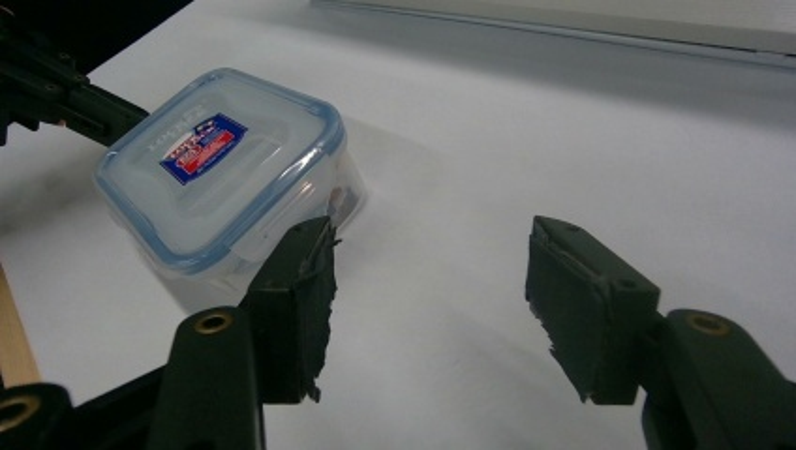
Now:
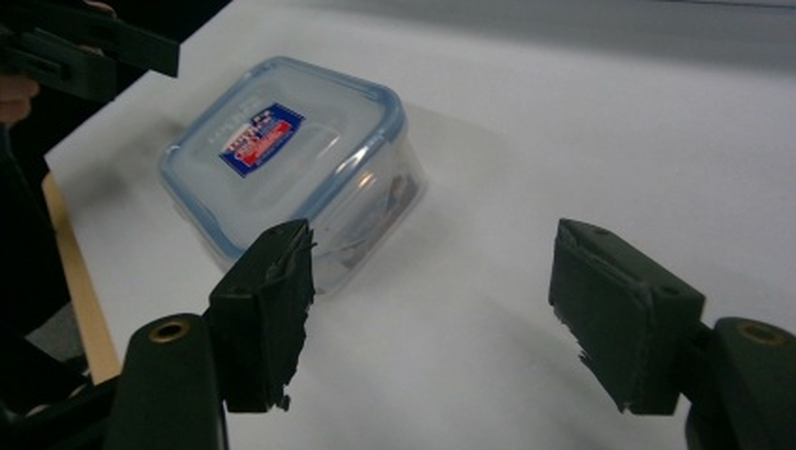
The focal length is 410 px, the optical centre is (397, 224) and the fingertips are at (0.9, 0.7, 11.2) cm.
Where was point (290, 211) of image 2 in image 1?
[230, 218]
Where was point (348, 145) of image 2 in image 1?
[289, 156]
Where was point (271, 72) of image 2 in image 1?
[216, 82]
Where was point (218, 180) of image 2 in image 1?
[157, 187]
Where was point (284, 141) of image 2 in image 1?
[226, 150]
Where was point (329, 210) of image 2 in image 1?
[268, 218]
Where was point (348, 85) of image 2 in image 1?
[291, 99]
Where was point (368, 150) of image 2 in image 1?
[308, 162]
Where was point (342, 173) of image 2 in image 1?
[282, 183]
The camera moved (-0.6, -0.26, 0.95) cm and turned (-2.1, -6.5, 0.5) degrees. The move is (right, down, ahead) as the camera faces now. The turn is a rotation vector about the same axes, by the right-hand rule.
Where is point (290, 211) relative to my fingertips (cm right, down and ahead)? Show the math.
Match in image 1: (230, 218)
Lens distortion: small
Without the rotation = (230, 218) rotated by (2.1, 6.5, -0.5) degrees = (282, 205)
Disparity in x = 282 − 290 = -8 px, too small to triangulate
Depth ≈ 14.9 cm
Right of the camera = (x − centre x) × depth ÷ focal length = (290 − 397) × 14.9 ÷ 410 = -3.9 cm
Down from the camera = (y − centre y) × depth ÷ focal length = (211 − 224) × 14.9 ÷ 410 = -0.5 cm
Offset = (right, down, depth) − fingertips = (-3.9, -0.5, 14.9) − (0.9, 0.7, 11.2) = (-4.8, -1.2, 3.7) cm
Between the fingers? no
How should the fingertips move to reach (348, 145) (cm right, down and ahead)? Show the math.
Match in image 1: (289, 156)
Lens distortion: small
Without the rotation = (289, 156) rotated by (2.1, 6.5, -0.5) degrees = (336, 143)
Disparity in x = 336 − 348 = -12 px
Pixels from centre = 336 − 397 = -61 px
Depth = (focal length × move right − pixels from centre × move ahead) ÷ disparity = (410 × (-0.6) − (-61) × 0.95) ÷ (-12) = (-246 − (-57.95)) ÷ (-12) = -188.05 ÷ (-12) = 15.7 cm
Right of the camera = (x − centre x) × depth ÷ focal length = (348 − 397) × 15.7 ÷ 410 = -1.9 cm
Down from the camera = (y − centre y) × depth ÷ focal length = (145 − 224) × 15.7 ÷ 410 = -3.0 cm
Offset = (right, down, depth) − fingertips = (-1.9, -3.0, 15.7) − (0.9, 0.7, 11.2) = (-2.8, -3.7, 4.5) cm
Between the fingers? no
